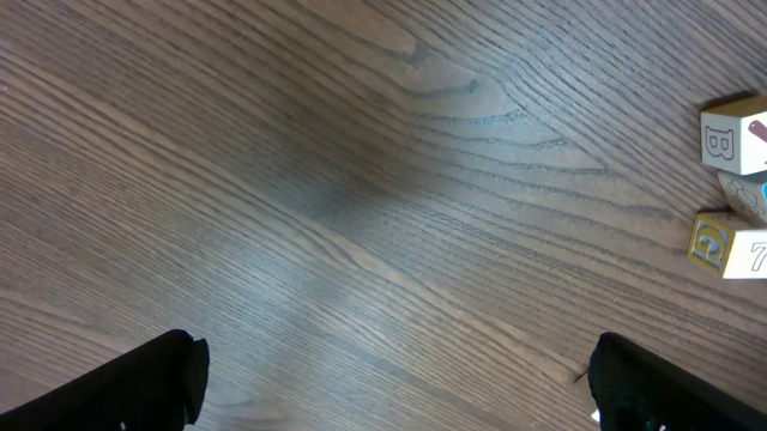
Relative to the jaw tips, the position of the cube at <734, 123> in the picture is higher.
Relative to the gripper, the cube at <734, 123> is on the right.
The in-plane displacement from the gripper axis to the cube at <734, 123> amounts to 17.5 centimetres right and 2.9 centimetres up.
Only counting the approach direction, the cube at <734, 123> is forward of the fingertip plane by 12.4 centimetres.
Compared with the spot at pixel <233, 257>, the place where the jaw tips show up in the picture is lower.
